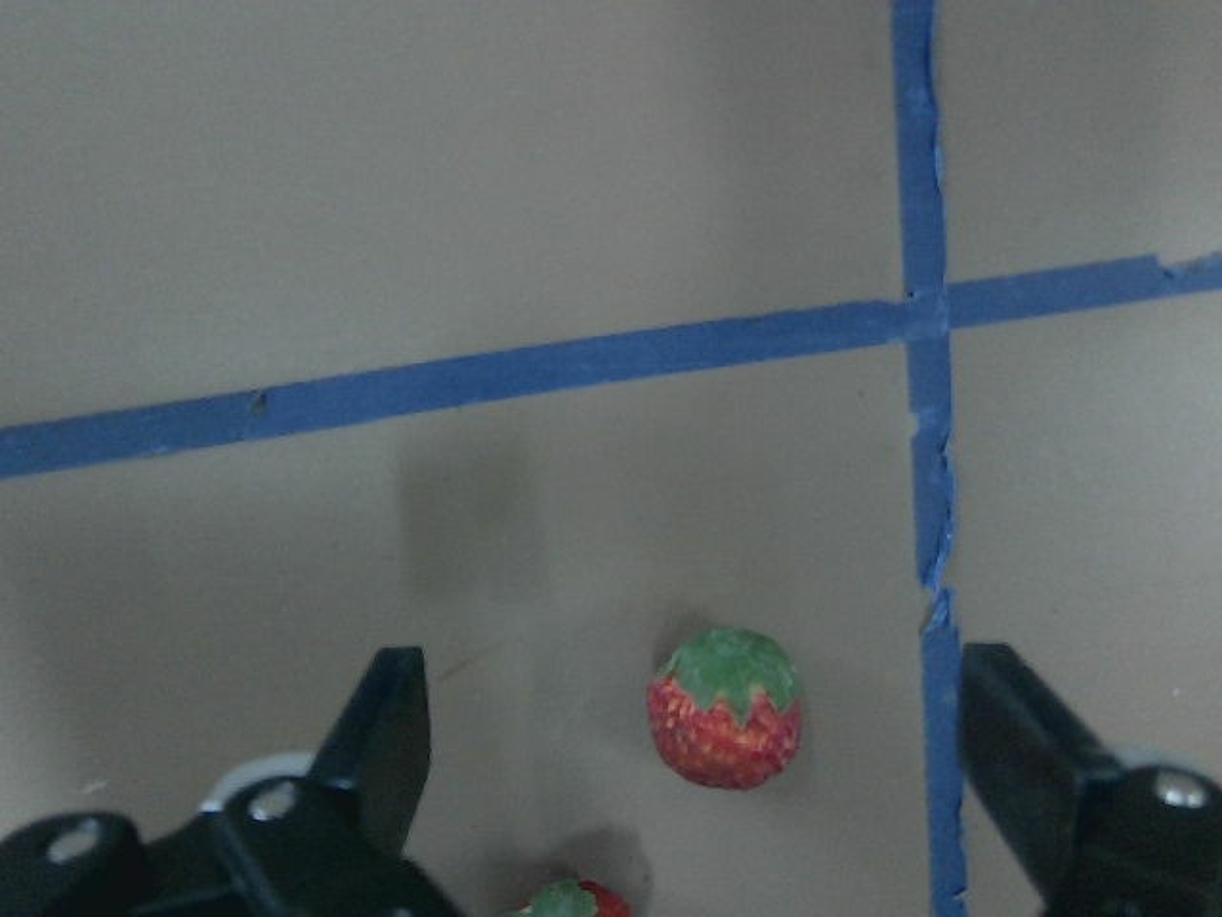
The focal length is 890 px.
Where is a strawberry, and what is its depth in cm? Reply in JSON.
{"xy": [722, 698], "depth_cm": 17.5}
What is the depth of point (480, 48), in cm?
16.5
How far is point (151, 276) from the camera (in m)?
0.166
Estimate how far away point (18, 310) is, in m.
0.164
